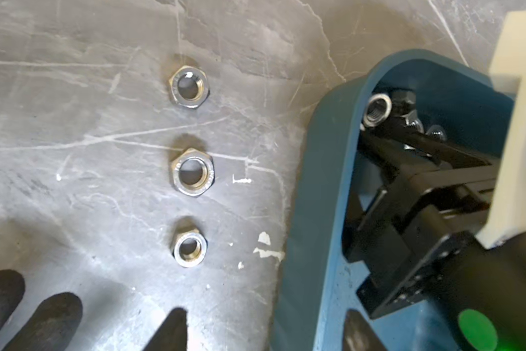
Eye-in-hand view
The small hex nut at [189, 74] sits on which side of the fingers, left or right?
left
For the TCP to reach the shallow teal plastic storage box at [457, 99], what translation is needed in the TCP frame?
right 13.7 cm, up 0.7 cm, forward 15.4 cm
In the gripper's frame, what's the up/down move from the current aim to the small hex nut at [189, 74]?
up 3.3 cm
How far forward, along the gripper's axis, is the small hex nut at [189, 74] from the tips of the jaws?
12.2 cm
